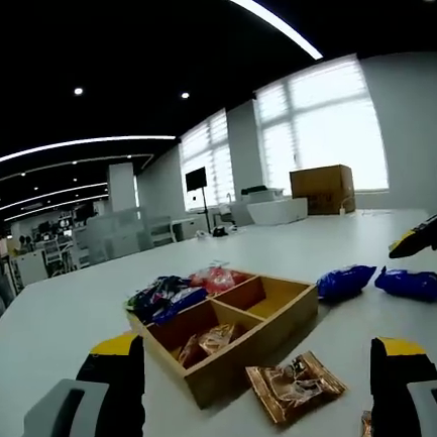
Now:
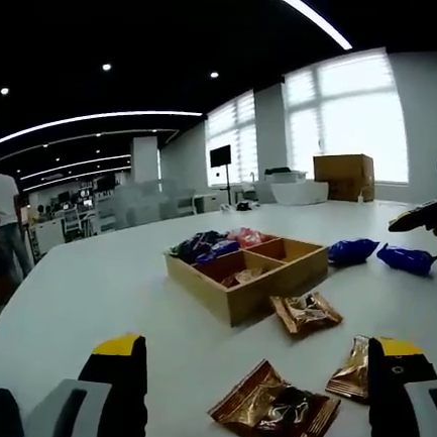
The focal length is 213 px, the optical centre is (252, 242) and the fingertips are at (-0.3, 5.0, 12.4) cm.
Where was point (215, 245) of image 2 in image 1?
[176, 296]
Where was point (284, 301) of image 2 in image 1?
[264, 373]
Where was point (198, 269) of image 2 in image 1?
[153, 334]
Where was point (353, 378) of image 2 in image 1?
out of view
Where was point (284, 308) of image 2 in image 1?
[265, 384]
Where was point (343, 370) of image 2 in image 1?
out of view
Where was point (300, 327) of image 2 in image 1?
[288, 413]
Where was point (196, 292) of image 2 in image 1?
[158, 359]
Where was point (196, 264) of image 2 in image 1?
[152, 325]
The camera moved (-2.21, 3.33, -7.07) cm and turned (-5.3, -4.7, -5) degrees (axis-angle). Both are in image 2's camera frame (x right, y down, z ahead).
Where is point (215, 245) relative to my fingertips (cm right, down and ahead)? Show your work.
Match in image 1: (176, 296)
Lens distortion: too large to triangulate
Depth by eye ~ 34.2 cm
Right of the camera = (x - centre x) * depth / focal length = (215 - 252) * 34.2 / 213 = -5.9 cm
Down from the camera = (y - centre y) * depth / focal length = (245 - 242) * 34.2 / 213 = 0.5 cm
From the fingertips = (right, down, depth) - fingertips = (-5.9, 0.5, 34.2) - (-0.3, 5.0, 12.4) = (-5.6, -4.5, 21.8) cm
Between the fingers? no
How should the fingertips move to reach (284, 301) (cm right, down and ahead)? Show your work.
Match in image 1: (264, 373)
Lens distortion: too large to triangulate
Depth by eye ~ 24.4 cm
Right of the camera ~ 3.7 cm
Down from the camera ~ 7.0 cm
From the fingertips = (right, down, depth) - fingertips = (3.7, 7.0, 24.4) - (-0.3, 5.0, 12.4) = (4.0, 2.0, 12.0) cm
Between the fingers? no
